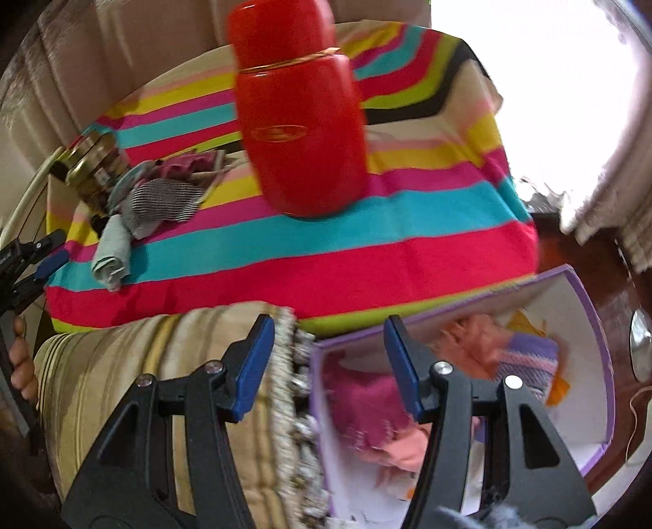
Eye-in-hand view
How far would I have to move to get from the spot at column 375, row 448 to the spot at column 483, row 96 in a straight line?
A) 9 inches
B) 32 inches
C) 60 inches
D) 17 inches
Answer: D
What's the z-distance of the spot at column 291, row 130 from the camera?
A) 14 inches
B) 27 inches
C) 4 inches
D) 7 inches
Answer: D
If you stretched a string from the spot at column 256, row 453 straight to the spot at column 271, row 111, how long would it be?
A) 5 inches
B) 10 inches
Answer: B
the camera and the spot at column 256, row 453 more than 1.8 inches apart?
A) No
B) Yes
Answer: B
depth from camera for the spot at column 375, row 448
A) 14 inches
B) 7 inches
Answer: B
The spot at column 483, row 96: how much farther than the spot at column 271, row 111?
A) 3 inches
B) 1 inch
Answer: A
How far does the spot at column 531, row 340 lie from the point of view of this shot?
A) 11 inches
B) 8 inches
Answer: B
